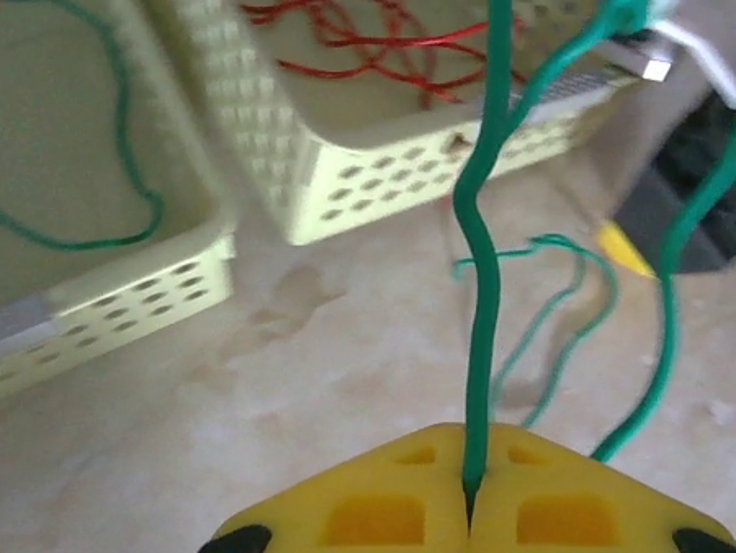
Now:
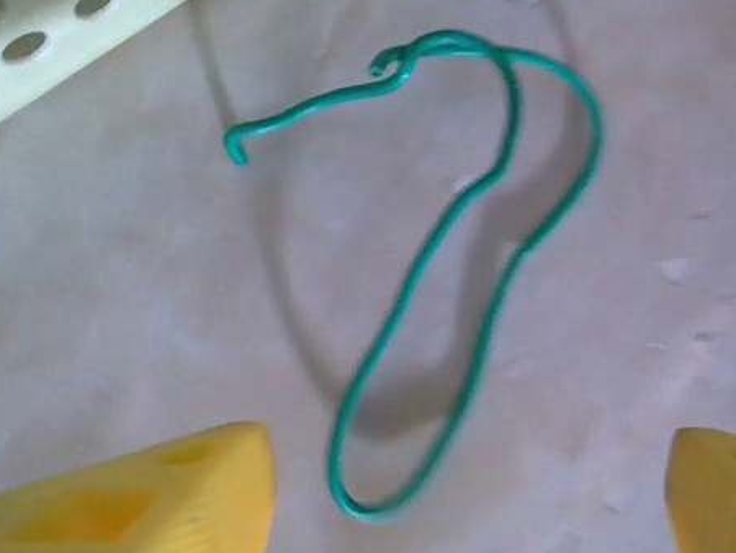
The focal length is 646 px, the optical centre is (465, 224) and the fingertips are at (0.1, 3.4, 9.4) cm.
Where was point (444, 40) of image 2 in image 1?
[554, 238]
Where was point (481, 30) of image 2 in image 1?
[570, 237]
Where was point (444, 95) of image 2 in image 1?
[547, 264]
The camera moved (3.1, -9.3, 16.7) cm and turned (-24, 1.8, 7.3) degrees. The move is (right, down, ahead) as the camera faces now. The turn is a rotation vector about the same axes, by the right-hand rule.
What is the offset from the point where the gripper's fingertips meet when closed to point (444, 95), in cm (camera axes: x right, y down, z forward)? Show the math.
In image 1: (547, 264)
Lens distortion: small
Corrected for the turn = (547, 264) rotated by (24, -1.8, -7.3) degrees = (518, -26)
Shift in y = -26 - 95 = -121 px
Pixels from centre = -26 - 224 = -250 px
Depth = (focal length · move down - pixels from centre · move ahead) / shift = (646 · (-9.3) - (-250) · 16.7) / (-121) = (-6007.8 - (-4175)) / (-121) = -1832.8 / (-121) = 15.1 cm
Right of the camera = (x - centre x) · depth / focal length = (444 - 465) · 15.1 / 646 = -0.5 cm
Down from the camera = (y - centre y) · depth / focal length = (95 - 224) · 15.1 / 646 = -3.0 cm
Offset = (right, down, depth) - fingertips = (-0.5, -3.0, 15.1) - (0.1, 3.4, 9.4) = (-0.6, -6.4, 5.7) cm
Between the fingers? no
